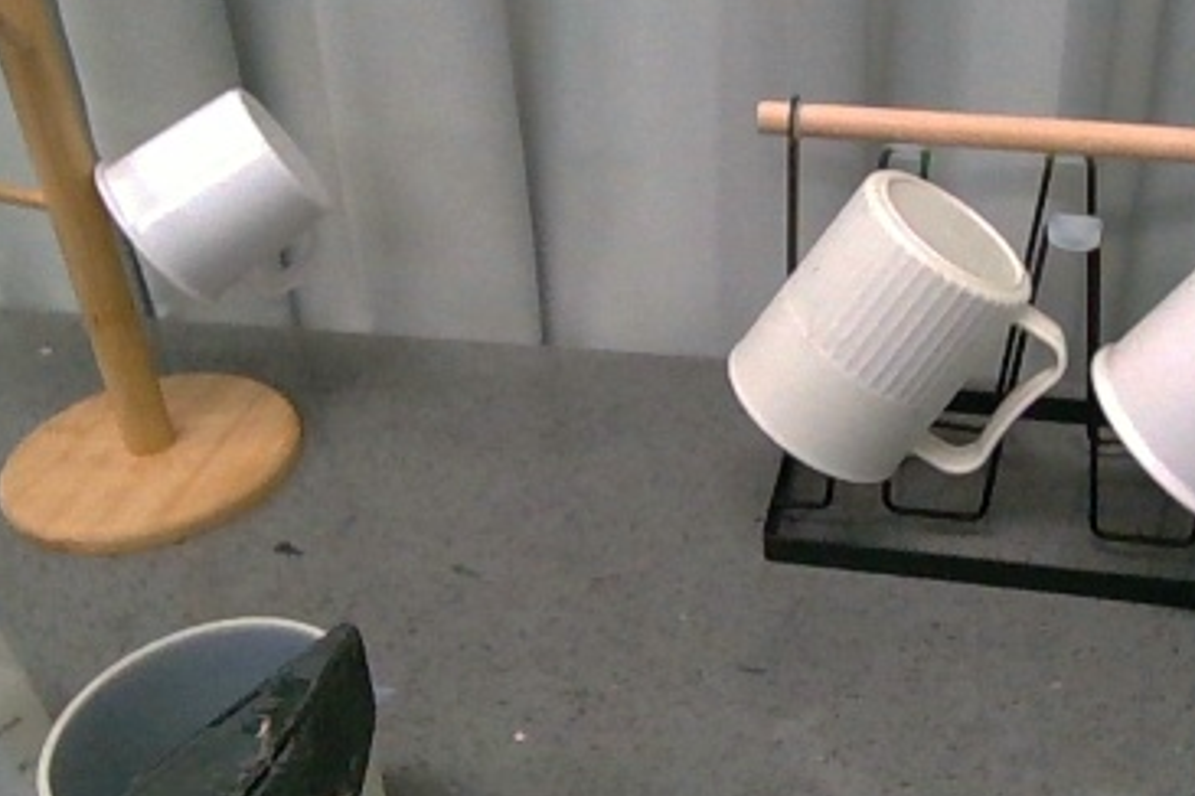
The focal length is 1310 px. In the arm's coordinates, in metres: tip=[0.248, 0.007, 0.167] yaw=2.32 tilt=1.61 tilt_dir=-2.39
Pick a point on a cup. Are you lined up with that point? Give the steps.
Cup: at (899, 301)
Where the gripper would land if lowered straight down: below the image
Error right in the image ≈ 0.030 m
Error up in the image ≈ 0.344 m
Image right, in the arm's axes = (cos(yaw), sin(yaw)) = (cos(2.32), sin(2.32)) = (-0.681, 0.732)
Image up, in the arm's axes = (-sin(yaw), cos(yaw)) = (-0.732, -0.681)
Move = error right × image right + error up × image up = 0.030 × (-0.681, 0.732) + 0.344 × (-0.732, -0.681) = (-0.272, -0.212) m
New position = tip + move = (0.248, 0.007) + (-0.272, -0.212) = (-0.024, -0.205) m
Distance to move = √((-0.272)² + (-0.212)²) = 0.345 m
Lined up (within 0.02 m)? 0.345 ≥ 0.02, so no
